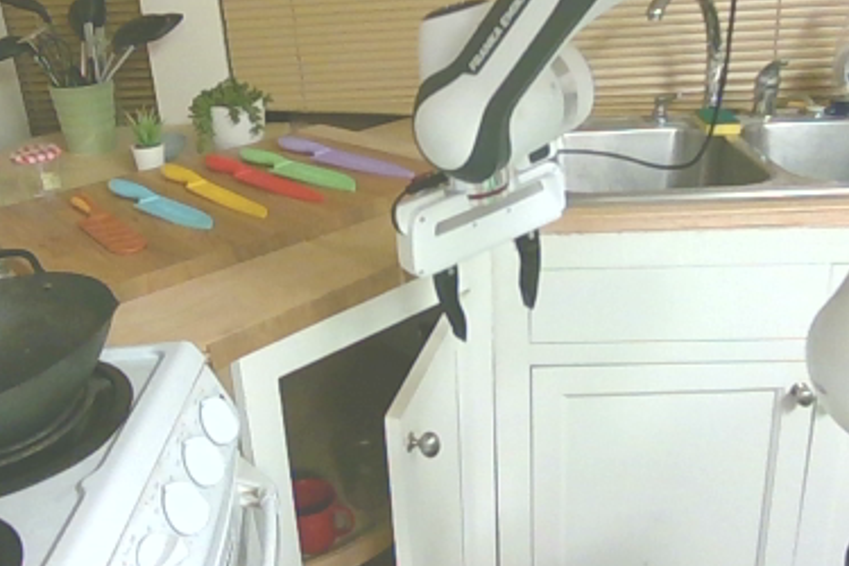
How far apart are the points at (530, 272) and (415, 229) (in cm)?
17.6
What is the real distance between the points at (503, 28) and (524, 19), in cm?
1.9
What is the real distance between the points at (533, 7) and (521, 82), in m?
0.059
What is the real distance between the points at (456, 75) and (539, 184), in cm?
26.6
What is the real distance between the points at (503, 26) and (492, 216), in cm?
29.2
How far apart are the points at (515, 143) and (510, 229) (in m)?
0.210
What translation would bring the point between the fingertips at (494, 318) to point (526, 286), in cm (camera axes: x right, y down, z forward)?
3.5, -3.6, -0.5
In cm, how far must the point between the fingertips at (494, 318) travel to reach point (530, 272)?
6.6
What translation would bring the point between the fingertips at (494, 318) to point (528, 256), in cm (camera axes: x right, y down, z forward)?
3.6, -7.0, -1.8
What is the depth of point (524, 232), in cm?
98.4
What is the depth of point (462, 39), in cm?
84.0
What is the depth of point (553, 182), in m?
0.969
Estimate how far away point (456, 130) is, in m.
0.748
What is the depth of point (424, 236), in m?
0.911
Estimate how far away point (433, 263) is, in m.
0.927
